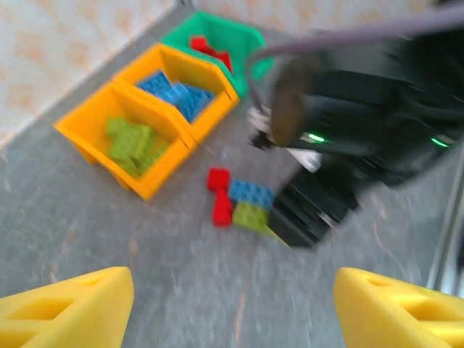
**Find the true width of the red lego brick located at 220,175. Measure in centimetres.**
3.4

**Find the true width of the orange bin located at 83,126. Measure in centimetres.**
12.1

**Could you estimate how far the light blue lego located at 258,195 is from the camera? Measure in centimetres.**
41.3

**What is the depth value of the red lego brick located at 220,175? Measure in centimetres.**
43.4

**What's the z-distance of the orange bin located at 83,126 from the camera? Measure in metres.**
0.461

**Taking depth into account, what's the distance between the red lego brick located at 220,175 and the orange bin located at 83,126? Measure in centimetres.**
23.9

